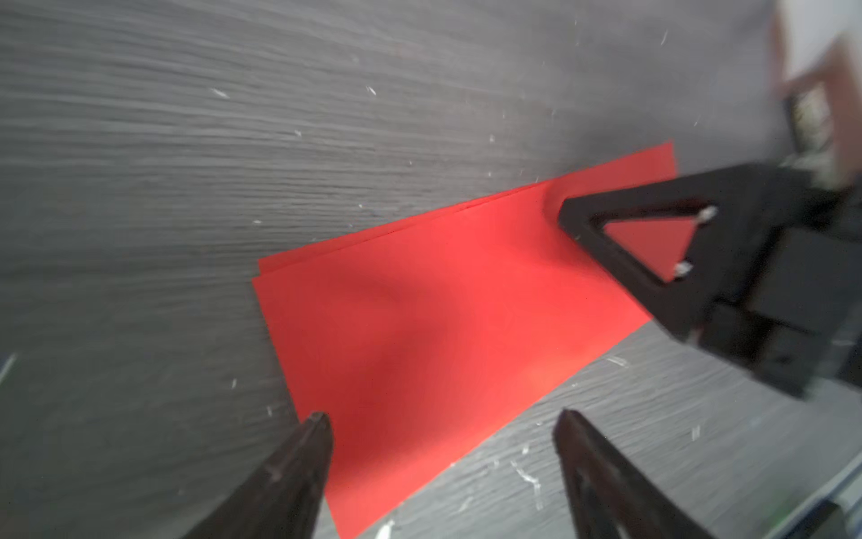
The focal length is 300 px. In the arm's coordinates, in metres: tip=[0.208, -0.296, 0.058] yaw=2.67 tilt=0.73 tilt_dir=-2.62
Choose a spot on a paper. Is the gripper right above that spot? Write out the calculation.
Paper: pixel (420, 326)
Spot straight below the gripper: (394, 393)
Offset right in the picture ≈ 0.012 m
Offset up in the picture ≈ 0.026 m
Picture right, in the arm's axes = (cos(yaw), sin(yaw)) = (cos(2.67), sin(2.67)) = (-0.891, 0.454)
Picture up, in the arm's axes = (-sin(yaw), cos(yaw)) = (-0.454, -0.891)
Move = offset right × picture right + offset up × picture up = 0.012 × (-0.891, 0.454) + 0.026 × (-0.454, -0.891) = (-0.022, -0.018) m
Goal = tip + move = (0.208, -0.296) + (-0.022, -0.018) = (0.186, -0.314) m
Length of the move = √((-0.022)² + (-0.018)²) = 0.028 m
Lined up (within 0.02 m)? 0.028 ≥ 0.02, so no
